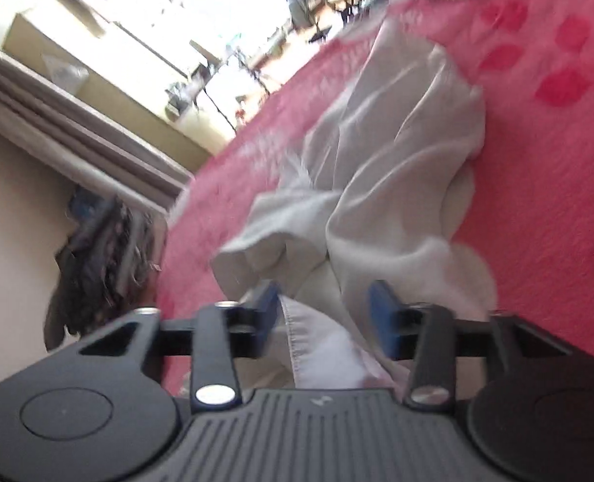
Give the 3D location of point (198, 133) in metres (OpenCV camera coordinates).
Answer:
(-0.606, -0.647, 2.105)

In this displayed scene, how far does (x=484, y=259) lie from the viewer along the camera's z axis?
18.5 centimetres

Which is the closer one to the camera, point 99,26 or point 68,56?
point 68,56

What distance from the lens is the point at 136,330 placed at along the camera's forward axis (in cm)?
8.2

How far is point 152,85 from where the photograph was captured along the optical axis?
6.825 ft

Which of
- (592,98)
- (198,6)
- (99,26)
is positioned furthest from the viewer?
(198,6)

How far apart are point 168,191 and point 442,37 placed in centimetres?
160.8

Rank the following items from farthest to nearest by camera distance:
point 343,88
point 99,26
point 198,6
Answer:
point 198,6, point 99,26, point 343,88

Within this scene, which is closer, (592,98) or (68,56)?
(592,98)

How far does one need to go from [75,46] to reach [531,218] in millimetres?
2394

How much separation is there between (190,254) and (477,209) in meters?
0.460

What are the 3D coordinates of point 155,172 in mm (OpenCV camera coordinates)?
(-691, -321, 1659)

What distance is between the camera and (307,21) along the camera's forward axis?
1.836 metres

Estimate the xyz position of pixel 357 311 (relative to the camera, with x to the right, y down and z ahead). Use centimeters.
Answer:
(2.8, 3.3, 16.8)

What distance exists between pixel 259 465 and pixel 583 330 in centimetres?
15.3

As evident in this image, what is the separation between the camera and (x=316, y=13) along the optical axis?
189.6 centimetres

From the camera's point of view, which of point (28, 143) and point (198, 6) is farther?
point (198, 6)

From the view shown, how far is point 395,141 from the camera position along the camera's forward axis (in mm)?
215

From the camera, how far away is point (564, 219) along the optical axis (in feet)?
0.505

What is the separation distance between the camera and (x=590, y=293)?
0.127 m

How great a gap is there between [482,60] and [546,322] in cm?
23.5

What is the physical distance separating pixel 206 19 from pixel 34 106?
1.810m

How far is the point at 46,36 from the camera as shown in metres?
1.495
